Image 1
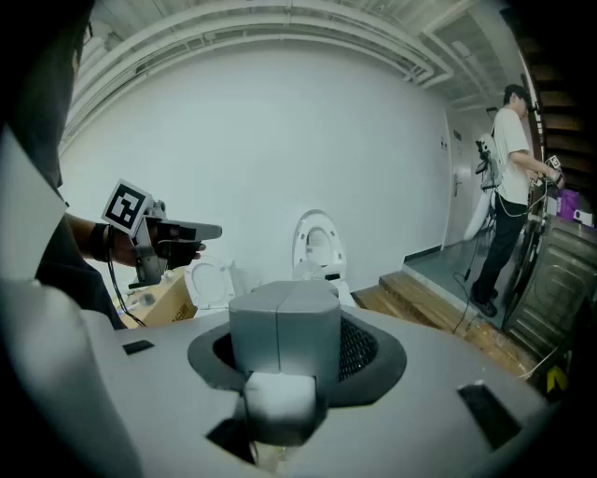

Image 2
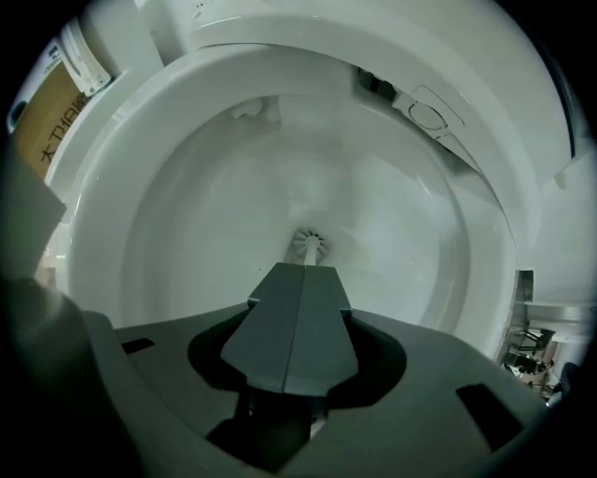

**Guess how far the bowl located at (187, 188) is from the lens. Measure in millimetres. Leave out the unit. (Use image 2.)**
112

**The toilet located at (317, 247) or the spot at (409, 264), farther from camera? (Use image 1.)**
spot at (409, 264)

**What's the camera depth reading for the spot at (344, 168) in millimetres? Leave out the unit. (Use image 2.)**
163

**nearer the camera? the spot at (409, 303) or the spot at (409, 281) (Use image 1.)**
spot at (409, 303)

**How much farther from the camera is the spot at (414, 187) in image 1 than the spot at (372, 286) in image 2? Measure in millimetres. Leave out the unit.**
1045

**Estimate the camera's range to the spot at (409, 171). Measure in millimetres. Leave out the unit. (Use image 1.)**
1172

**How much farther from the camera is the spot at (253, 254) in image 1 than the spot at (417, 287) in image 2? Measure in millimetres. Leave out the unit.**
997

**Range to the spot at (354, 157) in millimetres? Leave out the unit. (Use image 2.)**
150

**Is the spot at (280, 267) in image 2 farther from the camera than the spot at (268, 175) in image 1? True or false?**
False.

